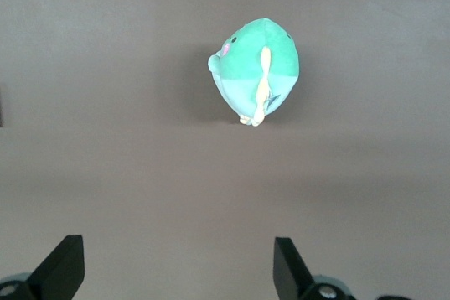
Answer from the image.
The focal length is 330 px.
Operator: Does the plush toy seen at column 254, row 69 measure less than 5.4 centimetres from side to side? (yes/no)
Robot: No
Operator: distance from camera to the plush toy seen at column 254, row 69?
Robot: 39.3 centimetres
